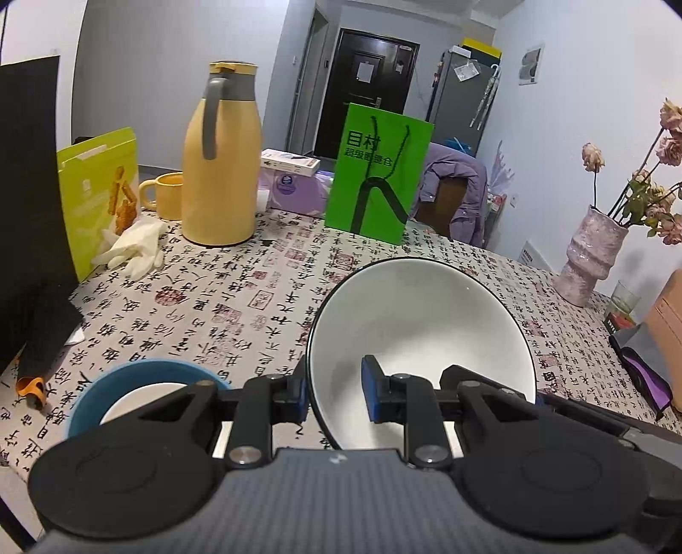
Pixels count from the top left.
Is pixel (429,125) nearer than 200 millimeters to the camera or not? no
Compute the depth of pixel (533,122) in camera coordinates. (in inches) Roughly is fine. 67 inches
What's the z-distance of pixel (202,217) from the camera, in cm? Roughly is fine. 52 centimeters
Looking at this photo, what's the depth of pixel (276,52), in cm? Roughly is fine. 225 centimeters
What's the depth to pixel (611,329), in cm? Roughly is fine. 60 centimeters
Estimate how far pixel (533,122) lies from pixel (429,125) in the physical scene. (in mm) 1811 millimeters
